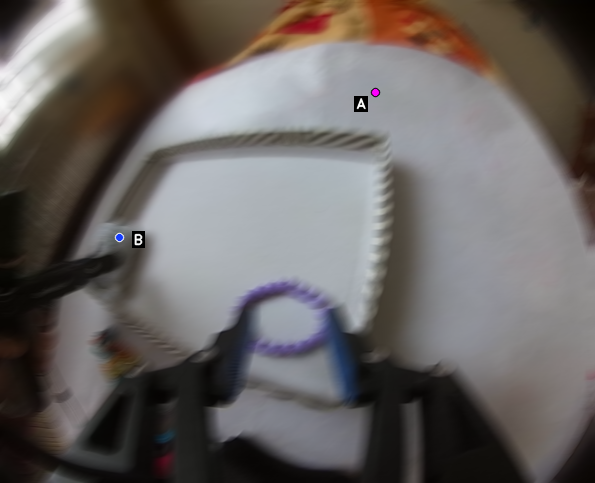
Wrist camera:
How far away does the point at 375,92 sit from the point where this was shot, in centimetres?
21.8 cm.
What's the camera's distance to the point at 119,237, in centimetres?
21.5 cm.
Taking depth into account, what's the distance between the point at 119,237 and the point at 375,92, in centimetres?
36.1 cm.
